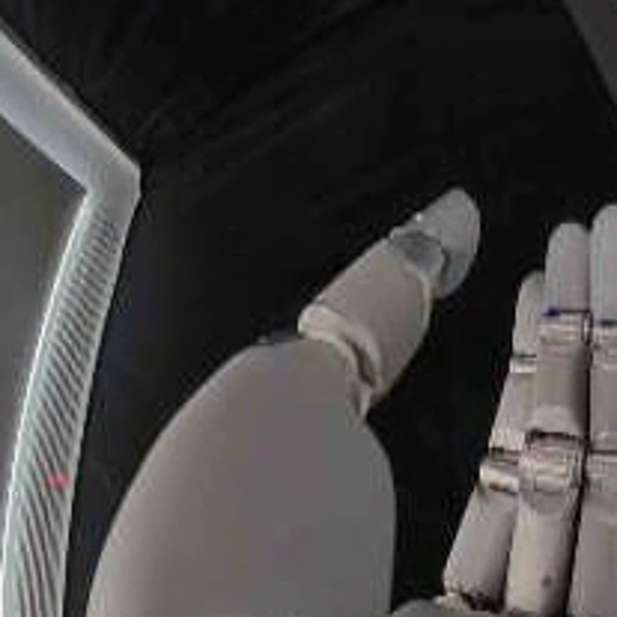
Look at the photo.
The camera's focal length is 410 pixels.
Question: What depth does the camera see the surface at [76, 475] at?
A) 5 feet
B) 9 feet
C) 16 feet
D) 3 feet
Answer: A

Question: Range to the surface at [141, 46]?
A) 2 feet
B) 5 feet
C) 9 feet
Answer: B

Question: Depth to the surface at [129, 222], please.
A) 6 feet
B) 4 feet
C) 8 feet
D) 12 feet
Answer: A

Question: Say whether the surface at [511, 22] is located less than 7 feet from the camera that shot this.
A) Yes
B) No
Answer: A

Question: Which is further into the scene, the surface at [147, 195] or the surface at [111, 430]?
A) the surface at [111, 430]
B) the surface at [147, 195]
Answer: B

